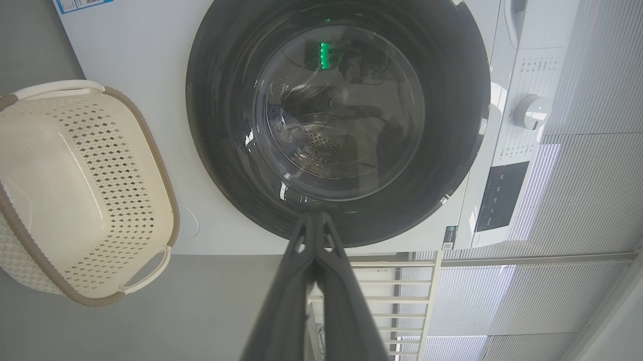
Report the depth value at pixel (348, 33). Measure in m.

Somewhere near 0.355 m.

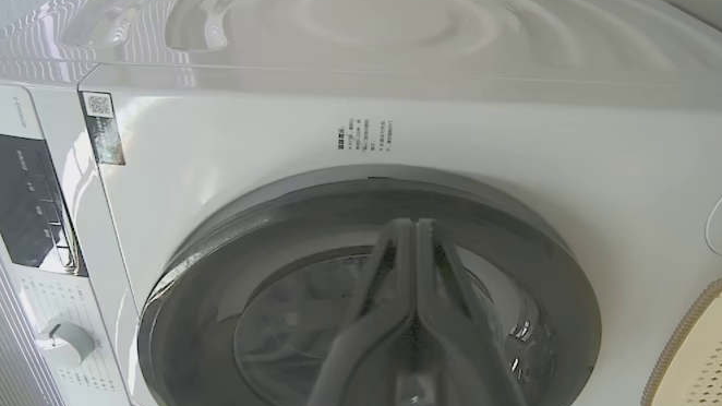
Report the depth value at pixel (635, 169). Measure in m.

Somewhere near 0.452 m.

